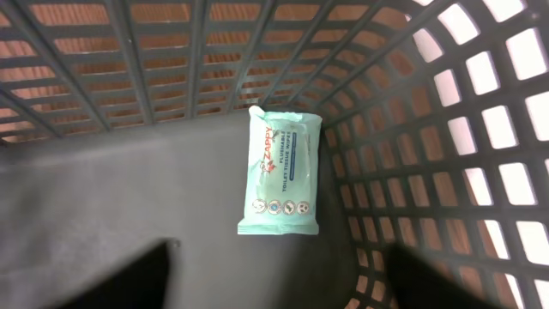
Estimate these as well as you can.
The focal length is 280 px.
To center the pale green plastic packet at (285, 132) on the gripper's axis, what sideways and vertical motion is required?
right by 0.9 centimetres, down by 3.5 centimetres
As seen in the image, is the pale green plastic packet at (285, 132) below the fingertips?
no
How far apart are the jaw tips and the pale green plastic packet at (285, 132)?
20.4 centimetres
